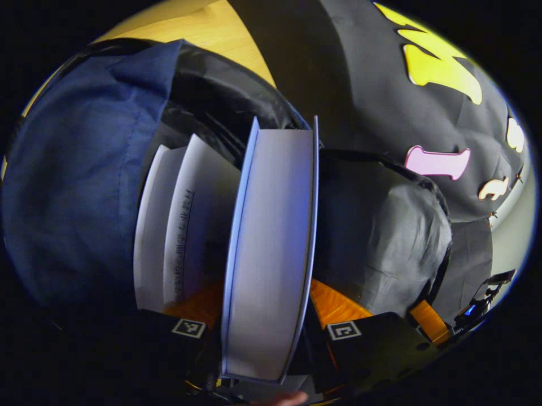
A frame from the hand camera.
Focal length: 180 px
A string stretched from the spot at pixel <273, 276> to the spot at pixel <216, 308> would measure 4.4 centimetres.
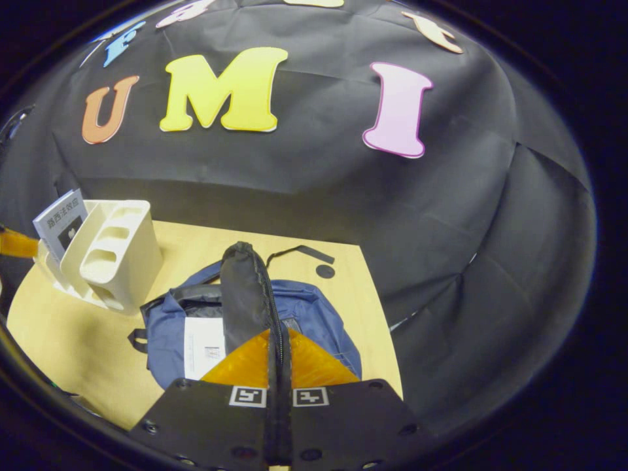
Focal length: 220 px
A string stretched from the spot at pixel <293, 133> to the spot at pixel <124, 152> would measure 57.1 centimetres.
